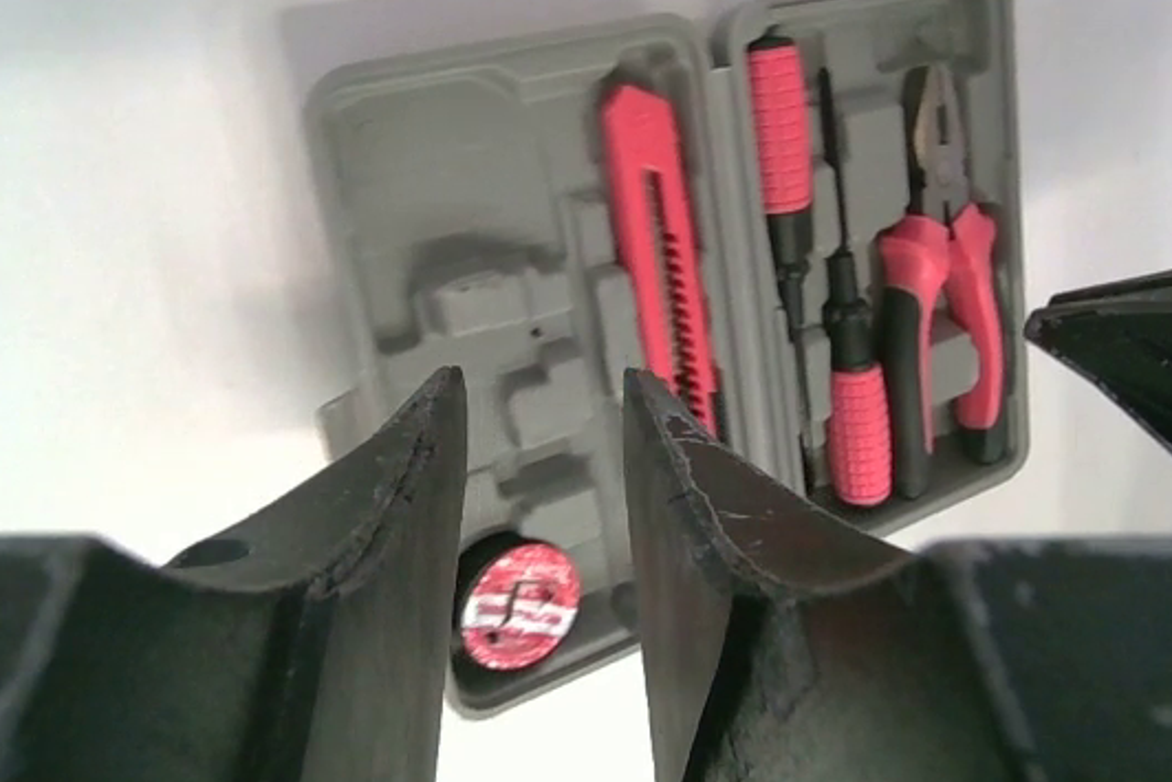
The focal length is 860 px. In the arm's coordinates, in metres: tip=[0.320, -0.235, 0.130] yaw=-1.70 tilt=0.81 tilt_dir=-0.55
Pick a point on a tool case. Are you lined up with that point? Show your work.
Tool case: at (457, 157)
Where the gripper would land if lowered straight down: (395, 294)
Offset right in the image: about 0.020 m
Offset up in the image: about 0.040 m
Image right, in the arm's axes = (cos(yaw), sin(yaw)) = (cos(-1.70), sin(-1.70)) = (-0.129, -0.992)
Image up, in the arm's axes = (-sin(yaw), cos(yaw)) = (0.992, -0.129)
Move = offset right * image right + offset up * image up = 0.020 * (-0.129, -0.992) + 0.040 * (0.992, -0.129) = (0.037, -0.025) m
Goal = tip + move = (0.320, -0.235) + (0.037, -0.025) = (0.357, -0.260) m
Length of the move = sqrt(0.037^2 + (-0.025)^2) = 0.045 m
Lined up (within 0.02 m)? 0.045 >= 0.02, so no
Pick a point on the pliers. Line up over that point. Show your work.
Pliers: at (937, 250)
Where the gripper would land if lowered straight down: (395, 294)
Offset right in the image: about 0.189 m
Offset up in the image: about 0.006 m
Image right, in the arm's axes = (cos(yaw), sin(yaw)) = (cos(-1.70), sin(-1.70)) = (-0.129, -0.992)
Image up, in the arm's axes = (-sin(yaw), cos(yaw)) = (0.992, -0.129)
Move = offset right * image right + offset up * image up = 0.189 * (-0.129, -0.992) + 0.006 * (0.992, -0.129) = (-0.018, -0.188) m
Goal = tip + move = (0.320, -0.235) + (-0.018, -0.188) = (0.302, -0.423) m
Length of the move = sqrt((-0.018)^2 + (-0.188)^2) = 0.189 m
Lined up to begin with (within 0.02 m)? 0.189 >= 0.02, so no
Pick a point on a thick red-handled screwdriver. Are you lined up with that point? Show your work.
Thick red-handled screwdriver: at (860, 426)
Where the gripper would land if lowered straight down: (395, 294)
Offset right in the image: about 0.164 m
Offset up in the image: about -0.057 m
Image right, in the arm's axes = (cos(yaw), sin(yaw)) = (cos(-1.70), sin(-1.70)) = (-0.129, -0.992)
Image up, in the arm's axes = (-sin(yaw), cos(yaw)) = (0.992, -0.129)
Move = offset right * image right + offset up * image up = 0.164 * (-0.129, -0.992) + (-0.057) * (0.992, -0.129) = (-0.078, -0.155) m
Goal = tip + move = (0.320, -0.235) + (-0.078, -0.155) = (0.242, -0.390) m
Length of the move = sqrt((-0.078)^2 + (-0.155)^2) = 0.174 m
Lined up (within 0.02 m)? 0.174 >= 0.02, so no
